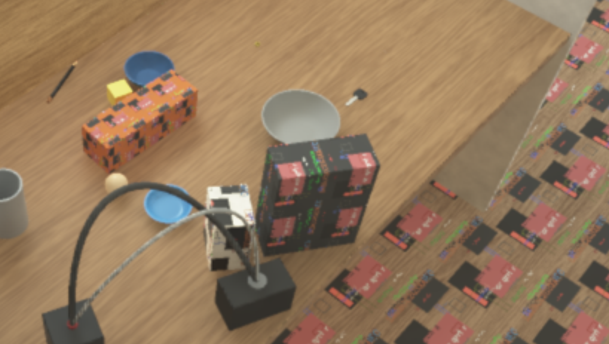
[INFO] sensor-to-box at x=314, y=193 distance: 1.35 m
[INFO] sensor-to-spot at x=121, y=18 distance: 1.94 m
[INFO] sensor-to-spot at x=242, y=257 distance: 1.29 m
